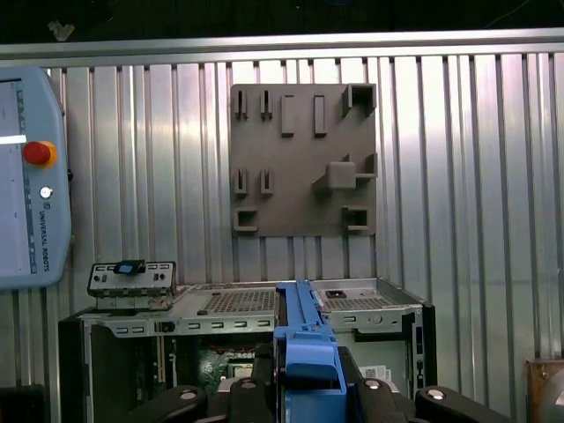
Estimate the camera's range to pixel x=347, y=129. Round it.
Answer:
It's 20 in away.
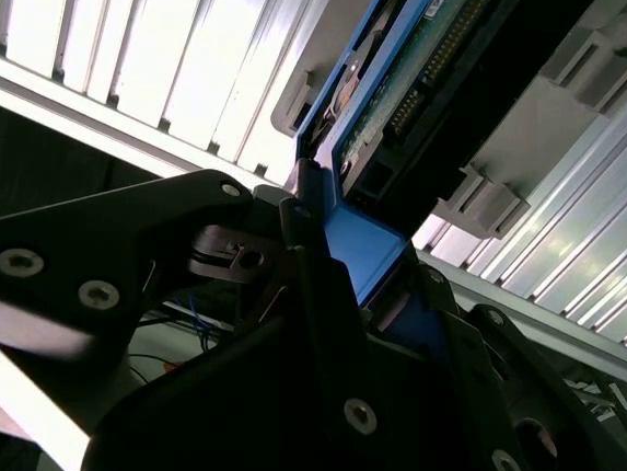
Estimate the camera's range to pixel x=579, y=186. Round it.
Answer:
It's 14 in away.
